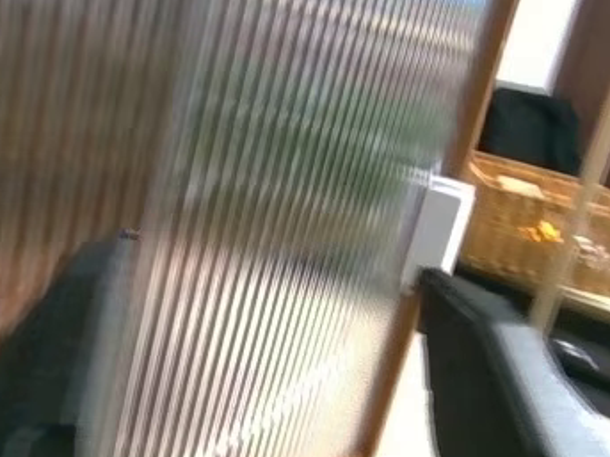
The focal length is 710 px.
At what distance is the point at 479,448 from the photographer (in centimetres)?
9.4

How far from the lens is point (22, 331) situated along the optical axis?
0.269ft

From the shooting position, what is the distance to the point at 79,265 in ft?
0.315

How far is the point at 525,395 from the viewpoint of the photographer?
89 mm

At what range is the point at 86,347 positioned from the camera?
0.080 m

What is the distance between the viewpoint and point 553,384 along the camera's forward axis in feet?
0.301

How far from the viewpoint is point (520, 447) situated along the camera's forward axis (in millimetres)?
86

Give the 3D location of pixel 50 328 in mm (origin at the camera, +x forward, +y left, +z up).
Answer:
(83, 31, -12)

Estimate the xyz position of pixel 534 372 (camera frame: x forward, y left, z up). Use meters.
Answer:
(0.093, -0.029, -0.018)

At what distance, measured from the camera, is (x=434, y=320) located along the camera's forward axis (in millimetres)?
110

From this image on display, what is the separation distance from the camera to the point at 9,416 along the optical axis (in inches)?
2.82
